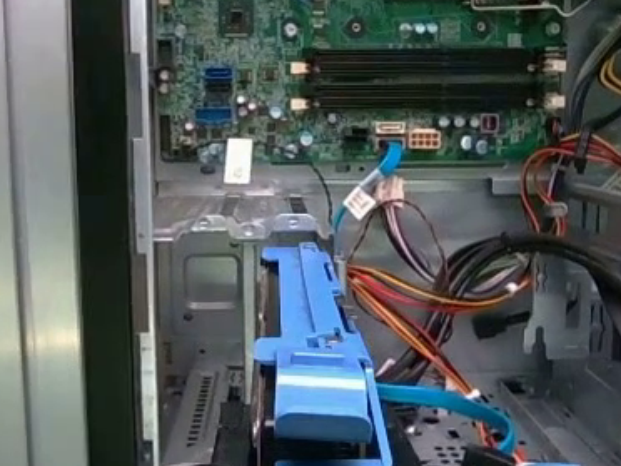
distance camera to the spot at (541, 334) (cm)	38.7
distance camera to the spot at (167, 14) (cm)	38.2
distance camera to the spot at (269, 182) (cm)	41.0
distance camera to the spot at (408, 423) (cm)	39.7
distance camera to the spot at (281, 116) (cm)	39.6
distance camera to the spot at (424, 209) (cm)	42.5
